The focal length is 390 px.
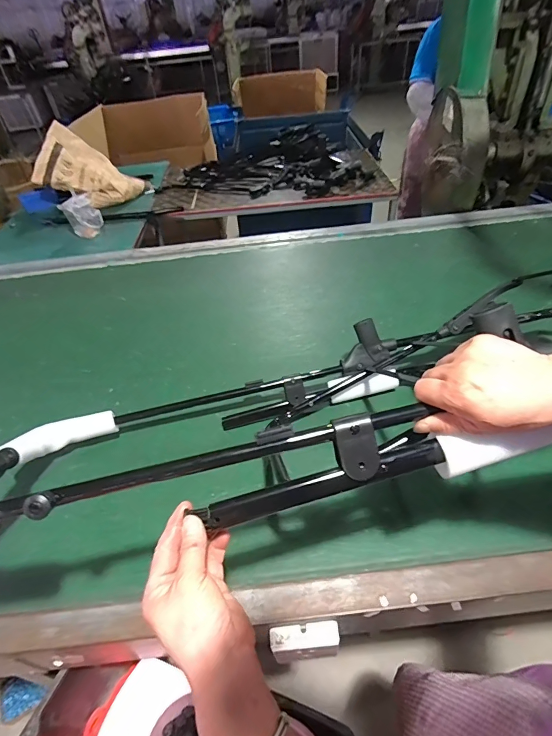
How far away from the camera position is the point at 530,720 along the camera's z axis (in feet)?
1.119

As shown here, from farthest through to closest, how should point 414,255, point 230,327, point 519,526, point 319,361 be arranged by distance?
point 414,255 → point 230,327 → point 319,361 → point 519,526

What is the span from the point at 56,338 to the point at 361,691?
1164mm

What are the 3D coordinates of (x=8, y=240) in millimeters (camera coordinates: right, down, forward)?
(-926, -444, 1356)

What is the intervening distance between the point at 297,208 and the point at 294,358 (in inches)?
34.82

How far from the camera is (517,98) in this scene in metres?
1.250

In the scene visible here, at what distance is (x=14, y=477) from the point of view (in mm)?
659

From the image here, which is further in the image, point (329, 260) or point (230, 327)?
point (329, 260)

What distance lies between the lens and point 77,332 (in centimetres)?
93.8

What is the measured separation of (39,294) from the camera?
3.503 ft

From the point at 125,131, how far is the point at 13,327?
1872mm

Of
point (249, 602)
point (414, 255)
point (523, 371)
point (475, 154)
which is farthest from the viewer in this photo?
point (475, 154)

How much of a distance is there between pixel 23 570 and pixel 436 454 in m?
0.565

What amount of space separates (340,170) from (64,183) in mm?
1013

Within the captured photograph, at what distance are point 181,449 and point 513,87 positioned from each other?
1.468m

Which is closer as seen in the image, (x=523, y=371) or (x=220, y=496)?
(x=523, y=371)

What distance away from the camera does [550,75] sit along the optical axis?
3.905 ft

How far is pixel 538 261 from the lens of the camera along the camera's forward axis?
1084 mm

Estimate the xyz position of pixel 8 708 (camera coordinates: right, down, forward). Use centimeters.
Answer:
(-63.2, 80.4, 92.3)

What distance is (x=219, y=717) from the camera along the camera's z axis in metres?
0.263

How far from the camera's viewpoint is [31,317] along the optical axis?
99.8 cm

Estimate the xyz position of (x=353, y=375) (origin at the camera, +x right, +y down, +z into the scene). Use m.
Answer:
(0.142, 0.013, 0.716)

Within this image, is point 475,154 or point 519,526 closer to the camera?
point 519,526
